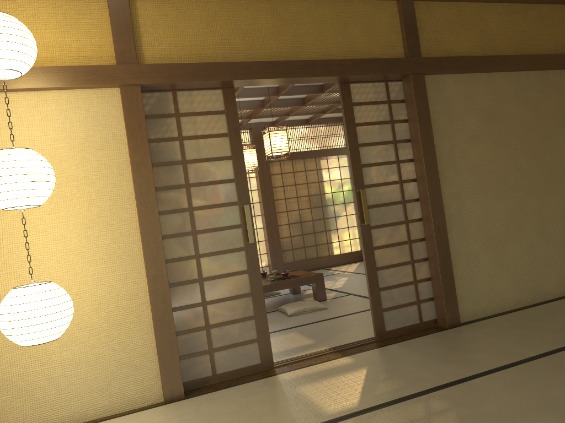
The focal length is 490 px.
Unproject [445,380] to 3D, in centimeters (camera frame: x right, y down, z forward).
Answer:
(102, 105, 305)

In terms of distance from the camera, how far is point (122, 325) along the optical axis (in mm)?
3363

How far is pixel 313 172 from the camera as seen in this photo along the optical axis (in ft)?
32.2

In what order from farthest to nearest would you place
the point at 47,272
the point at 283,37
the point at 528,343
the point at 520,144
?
the point at 520,144, the point at 283,37, the point at 528,343, the point at 47,272

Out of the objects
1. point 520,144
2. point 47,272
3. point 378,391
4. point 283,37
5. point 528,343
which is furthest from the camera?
point 520,144

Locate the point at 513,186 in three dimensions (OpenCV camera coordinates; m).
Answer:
(2.19, -0.23, 4.64)

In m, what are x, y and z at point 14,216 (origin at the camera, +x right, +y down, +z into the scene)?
(-1.74, 0.03, 3.17)

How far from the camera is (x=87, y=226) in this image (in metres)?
3.32

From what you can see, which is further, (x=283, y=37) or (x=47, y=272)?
(x=283, y=37)

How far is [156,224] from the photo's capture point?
343cm

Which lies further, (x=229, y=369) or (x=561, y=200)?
(x=561, y=200)

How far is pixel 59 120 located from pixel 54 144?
0.55ft

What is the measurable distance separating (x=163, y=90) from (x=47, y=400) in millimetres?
2285

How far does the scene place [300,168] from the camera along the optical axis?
31.9 feet

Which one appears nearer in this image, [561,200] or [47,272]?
[47,272]

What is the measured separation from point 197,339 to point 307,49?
2448 mm

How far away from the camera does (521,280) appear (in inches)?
181

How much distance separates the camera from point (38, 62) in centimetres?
327

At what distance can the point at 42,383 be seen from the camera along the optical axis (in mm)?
3173

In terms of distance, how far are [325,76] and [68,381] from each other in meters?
2.91

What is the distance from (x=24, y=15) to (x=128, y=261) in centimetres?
179

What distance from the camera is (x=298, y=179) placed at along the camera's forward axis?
31.8 ft

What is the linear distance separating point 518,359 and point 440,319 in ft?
3.62
